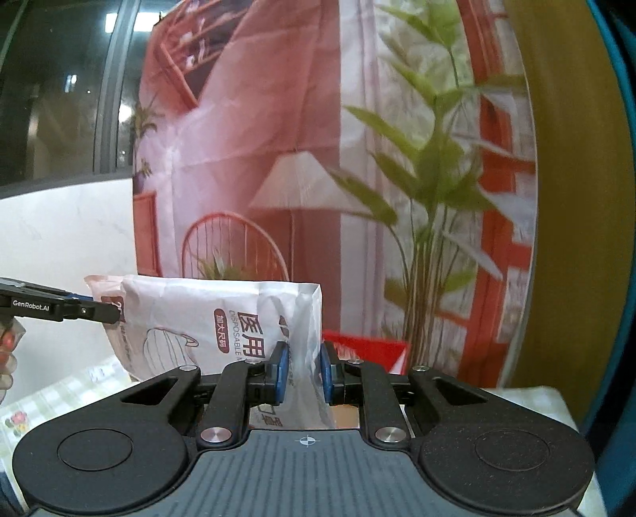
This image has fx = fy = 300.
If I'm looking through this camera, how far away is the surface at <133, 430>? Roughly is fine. 51mm
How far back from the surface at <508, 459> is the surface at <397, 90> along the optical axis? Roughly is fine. 427mm
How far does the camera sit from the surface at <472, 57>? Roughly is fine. 376mm
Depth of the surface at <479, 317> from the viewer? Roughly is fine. 494mm
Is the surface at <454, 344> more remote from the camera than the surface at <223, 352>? Yes
